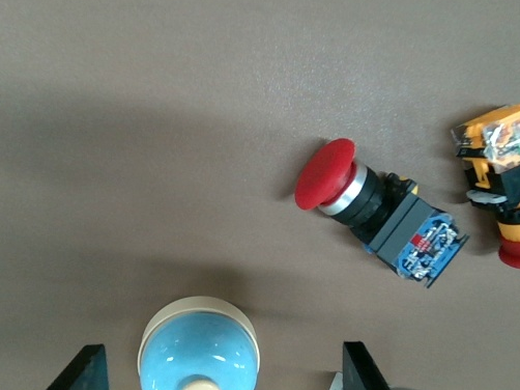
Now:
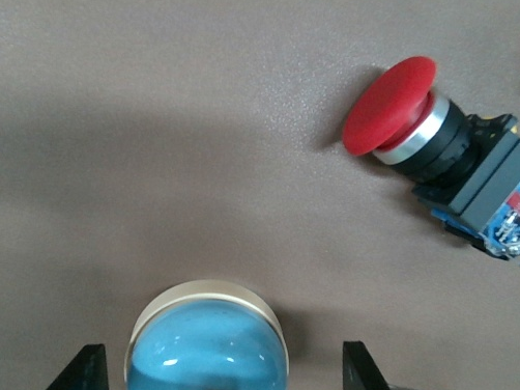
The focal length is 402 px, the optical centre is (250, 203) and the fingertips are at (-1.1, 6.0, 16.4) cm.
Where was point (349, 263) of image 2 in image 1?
[305, 282]
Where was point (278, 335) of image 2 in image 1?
[251, 339]
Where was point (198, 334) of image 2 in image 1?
[192, 338]
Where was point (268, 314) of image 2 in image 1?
[245, 322]
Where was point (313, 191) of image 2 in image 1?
[276, 230]
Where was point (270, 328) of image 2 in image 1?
[246, 334]
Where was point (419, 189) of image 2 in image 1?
[353, 229]
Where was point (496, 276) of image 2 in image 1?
[408, 290]
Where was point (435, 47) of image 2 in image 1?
[366, 121]
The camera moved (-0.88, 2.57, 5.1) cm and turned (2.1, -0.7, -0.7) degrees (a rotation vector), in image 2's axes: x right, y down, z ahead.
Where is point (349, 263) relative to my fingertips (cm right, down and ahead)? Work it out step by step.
Match in image 1: (305, 282)
Lens distortion: small
Corrected for the turn = (305, 282) rotated by (-2.1, 0.7, 0.7) degrees = (309, 298)
Disparity in x = 309 - 349 = -40 px
Pixels from centre = 309 - 250 = 59 px
Depth = (focal length · move right - pixels from centre · move ahead) / disparity = (402 · (-0.88) - 59 · 5.1) / (-40) = (-353.76 - 300.9) / (-40) = -654.66 / (-40) = 16.4 cm
Right of the camera = (x - centre x) · depth / focal length = (349 - 250) · 16.4 / 402 = 4.0 cm
Down from the camera = (y - centre y) · depth / focal length = (263 - 203) · 16.4 / 402 = 2.4 cm
Offset = (right, down, depth) - fingertips = (4.0, 2.4, 16.4) - (-1.1, 6.0, 16.4) = (5.1, -3.6, 0.0) cm
If I closed now, would that point be between the fingertips? no
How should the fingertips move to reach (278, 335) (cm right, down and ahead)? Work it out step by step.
Match in image 1: (251, 339)
Lens distortion: small
Corrected for the turn = (251, 339) rotated by (-2.1, 0.7, 0.7) degrees = (254, 356)
Disparity in x = 254 - 278 = -24 px
Pixels from centre = 254 - 250 = 4 px
Depth = (focal length · move right - pixels from centre · move ahead) / disparity = (402 · (-0.88) - 4 · 5.1) / (-24) = (-353.76 - 20.4) / (-24) = -374.16 / (-24) = 15.6 cm
Right of the camera = (x - centre x) · depth / focal length = (278 - 250) · 15.6 / 402 = 1.1 cm
Down from the camera = (y - centre y) · depth / focal length = (335 - 203) · 15.6 / 402 = 5.1 cm
Offset = (right, down, depth) - fingertips = (1.1, 5.1, 15.6) - (-1.1, 6.0, 16.4) = (2.2, -0.9, -0.8) cm
If I closed now, would that point be between the fingertips? maybe
